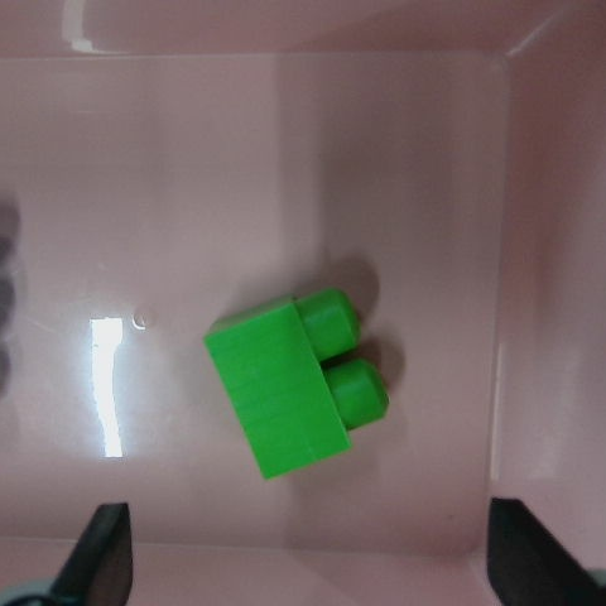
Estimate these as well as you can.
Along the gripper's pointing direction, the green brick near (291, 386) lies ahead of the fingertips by seven centimetres.
